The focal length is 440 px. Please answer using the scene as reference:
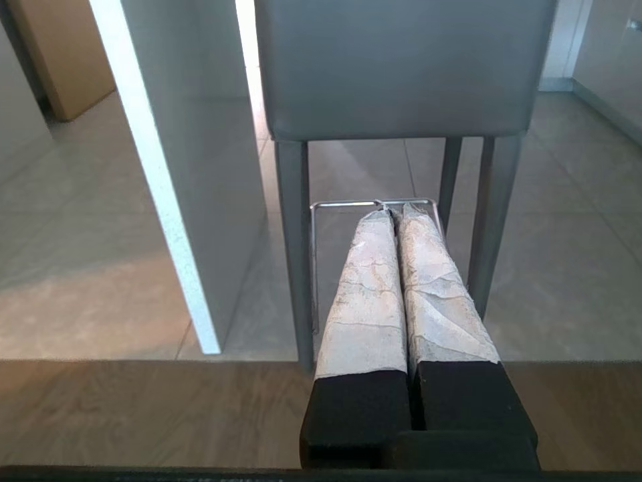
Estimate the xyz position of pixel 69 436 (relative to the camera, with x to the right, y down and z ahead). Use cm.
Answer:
(-48.3, 37.7, 86.1)

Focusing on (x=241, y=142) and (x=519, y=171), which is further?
(x=519, y=171)

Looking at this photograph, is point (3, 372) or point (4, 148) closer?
point (3, 372)

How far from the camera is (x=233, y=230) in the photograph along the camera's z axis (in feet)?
3.62

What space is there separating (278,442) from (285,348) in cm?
22.4

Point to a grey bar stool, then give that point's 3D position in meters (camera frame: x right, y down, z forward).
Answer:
[404, 66], at (0.110, -0.227, 0.558)

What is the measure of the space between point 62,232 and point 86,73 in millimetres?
1318

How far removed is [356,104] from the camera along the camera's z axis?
59.1cm

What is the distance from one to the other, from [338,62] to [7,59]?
177.7 cm

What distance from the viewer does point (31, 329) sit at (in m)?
1.10

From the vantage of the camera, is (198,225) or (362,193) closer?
(198,225)

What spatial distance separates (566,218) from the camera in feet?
4.51

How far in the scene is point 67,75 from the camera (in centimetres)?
222.8

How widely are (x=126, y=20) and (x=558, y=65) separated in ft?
7.85

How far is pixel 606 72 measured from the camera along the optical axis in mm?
1950

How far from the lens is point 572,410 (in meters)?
0.83

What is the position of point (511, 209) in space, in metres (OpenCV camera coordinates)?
(0.658, -0.110, 1.438)

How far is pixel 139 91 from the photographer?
0.65 m
